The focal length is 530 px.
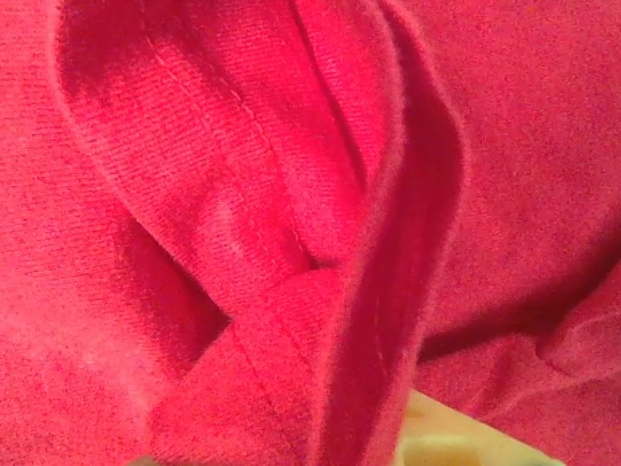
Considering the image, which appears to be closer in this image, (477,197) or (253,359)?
(253,359)

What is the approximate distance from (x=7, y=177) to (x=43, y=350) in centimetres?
3.3

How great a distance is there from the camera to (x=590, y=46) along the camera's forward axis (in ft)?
0.360

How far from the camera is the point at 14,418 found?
0.102 metres

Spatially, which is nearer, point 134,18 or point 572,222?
point 134,18

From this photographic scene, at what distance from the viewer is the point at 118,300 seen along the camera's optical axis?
8.5 centimetres

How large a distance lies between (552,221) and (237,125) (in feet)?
0.244

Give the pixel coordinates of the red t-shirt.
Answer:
(249, 156)

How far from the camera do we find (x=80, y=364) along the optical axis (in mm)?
96

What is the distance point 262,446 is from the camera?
0.065 m

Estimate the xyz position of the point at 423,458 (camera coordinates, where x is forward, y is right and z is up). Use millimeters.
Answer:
(72, 16, -31)

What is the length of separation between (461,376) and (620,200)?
0.055m

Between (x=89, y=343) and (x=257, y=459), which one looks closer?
(x=257, y=459)

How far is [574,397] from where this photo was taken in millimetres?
137

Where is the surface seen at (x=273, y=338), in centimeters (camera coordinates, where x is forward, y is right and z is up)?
(7.5, -0.5, -1.5)

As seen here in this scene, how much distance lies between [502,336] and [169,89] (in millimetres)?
90

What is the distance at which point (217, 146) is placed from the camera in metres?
0.080

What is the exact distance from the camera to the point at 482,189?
10.6 centimetres
